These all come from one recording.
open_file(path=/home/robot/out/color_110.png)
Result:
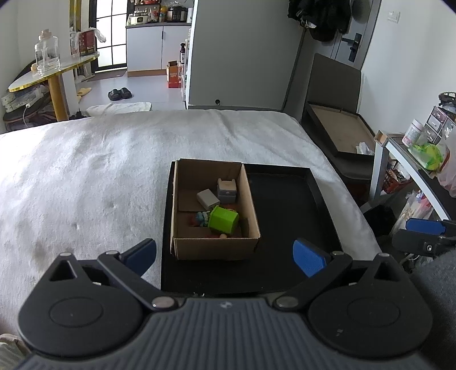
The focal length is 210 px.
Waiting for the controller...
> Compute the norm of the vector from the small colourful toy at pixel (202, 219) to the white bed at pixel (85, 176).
13.4 in
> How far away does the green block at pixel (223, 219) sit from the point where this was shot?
14.6 in
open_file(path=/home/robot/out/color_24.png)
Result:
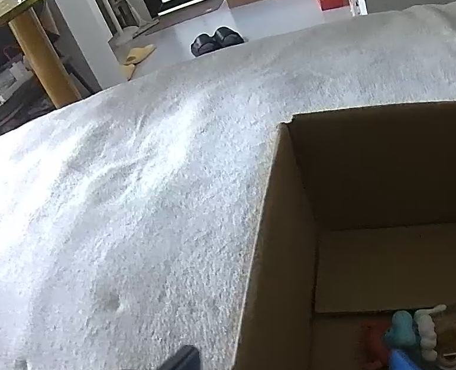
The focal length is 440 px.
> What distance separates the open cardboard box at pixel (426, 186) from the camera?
9.0 in
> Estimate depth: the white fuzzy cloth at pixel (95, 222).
16.2 in
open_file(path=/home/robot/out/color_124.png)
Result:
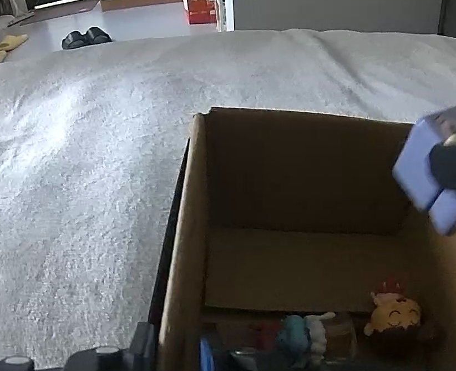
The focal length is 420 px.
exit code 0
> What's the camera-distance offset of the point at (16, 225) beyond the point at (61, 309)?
2.4 in
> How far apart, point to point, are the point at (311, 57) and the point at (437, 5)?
49.0 in
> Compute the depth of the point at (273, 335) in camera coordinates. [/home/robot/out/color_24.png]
6.5 in
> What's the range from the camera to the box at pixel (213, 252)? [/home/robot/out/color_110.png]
13.3 in
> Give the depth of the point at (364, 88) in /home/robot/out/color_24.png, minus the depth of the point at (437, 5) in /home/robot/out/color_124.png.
-36.9 in
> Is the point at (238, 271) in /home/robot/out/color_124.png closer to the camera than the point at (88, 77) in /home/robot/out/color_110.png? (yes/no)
yes
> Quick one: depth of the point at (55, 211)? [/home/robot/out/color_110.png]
15.2 in
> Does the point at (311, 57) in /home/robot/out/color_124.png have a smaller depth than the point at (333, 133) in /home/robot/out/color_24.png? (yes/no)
no
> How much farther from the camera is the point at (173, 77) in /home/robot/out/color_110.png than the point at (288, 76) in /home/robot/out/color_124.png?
55.7 in
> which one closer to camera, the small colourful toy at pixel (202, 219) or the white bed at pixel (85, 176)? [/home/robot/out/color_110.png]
the small colourful toy
